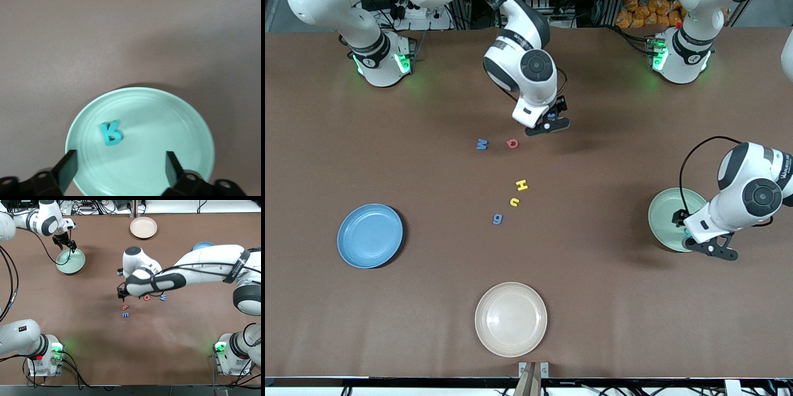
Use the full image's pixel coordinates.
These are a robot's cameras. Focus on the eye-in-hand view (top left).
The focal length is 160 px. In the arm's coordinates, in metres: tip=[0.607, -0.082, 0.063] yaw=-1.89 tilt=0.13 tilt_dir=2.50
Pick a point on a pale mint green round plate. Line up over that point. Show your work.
Pale mint green round plate: pixel (183, 122)
Going straight down, the gripper lands at: (126, 133)
Error right in the picture ≈ 0.079 m
Error up in the picture ≈ 0.018 m
Picture right, in the arm's axes = (cos(yaw), sin(yaw)) = (cos(-1.89), sin(-1.89)) = (-0.314, -0.949)
Picture up, in the arm's axes = (-sin(yaw), cos(yaw)) = (0.949, -0.314)
Move = error right × picture right + error up × picture up = 0.079 × (-0.314, -0.949) + 0.018 × (0.949, -0.314) = (-0.008, -0.081) m
New position = tip + move = (0.607, -0.082) + (-0.008, -0.081) = (0.599, -0.163) m
Distance to move = √((-0.008)² + (-0.081)²) = 0.081 m
Lined up to begin with (within 0.02 m)? 0.081 ≥ 0.02, so no
